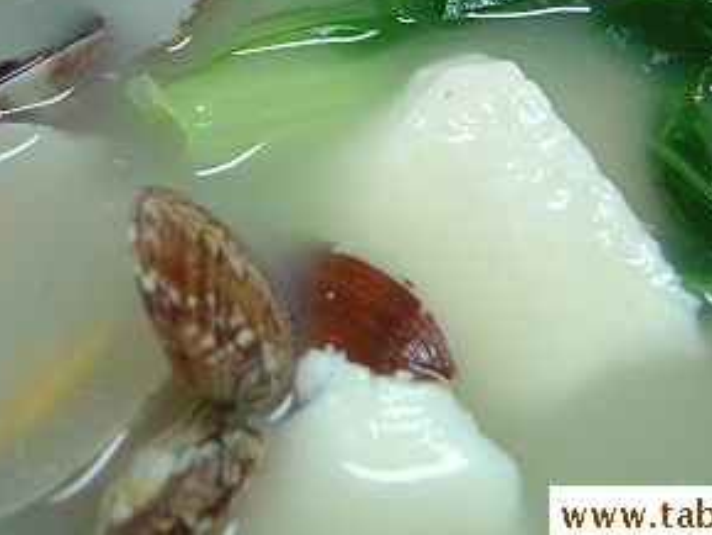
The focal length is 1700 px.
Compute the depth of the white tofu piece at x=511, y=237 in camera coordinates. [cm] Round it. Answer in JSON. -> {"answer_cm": 20}
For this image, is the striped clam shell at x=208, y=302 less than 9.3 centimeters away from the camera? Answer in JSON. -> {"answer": false}
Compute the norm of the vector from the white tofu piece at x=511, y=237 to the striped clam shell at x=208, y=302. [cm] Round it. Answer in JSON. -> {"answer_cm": 4}
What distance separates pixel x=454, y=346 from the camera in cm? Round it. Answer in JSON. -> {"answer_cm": 19}
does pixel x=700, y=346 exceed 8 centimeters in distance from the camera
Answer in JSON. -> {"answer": true}
